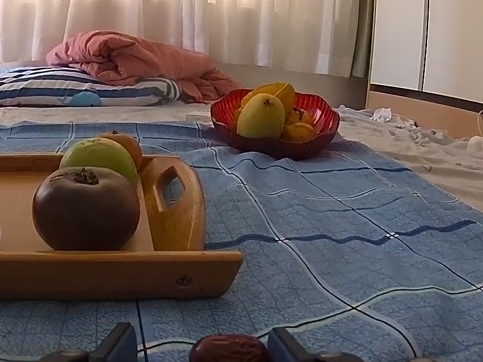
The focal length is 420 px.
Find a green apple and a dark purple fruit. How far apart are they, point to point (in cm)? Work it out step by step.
Green apple: at (89, 152), depth: about 28.1 cm
Dark purple fruit: at (83, 207), depth: about 22.1 cm
Offset in the image plane: about 4.4 cm
Depth offset = 28.1 - 22.1 = 6.0 cm
Distance = sqrt(offset in the image plane^2 + depth offset^2) = sqrt(4.4^2 + 6.0^2) = 7.4 cm
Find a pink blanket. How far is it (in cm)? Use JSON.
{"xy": [117, 59], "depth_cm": 114.1}
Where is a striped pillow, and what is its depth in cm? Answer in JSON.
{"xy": [43, 86], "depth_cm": 110.0}
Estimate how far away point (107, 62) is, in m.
1.155
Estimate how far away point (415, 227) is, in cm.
33.4
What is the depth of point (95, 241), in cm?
22.4
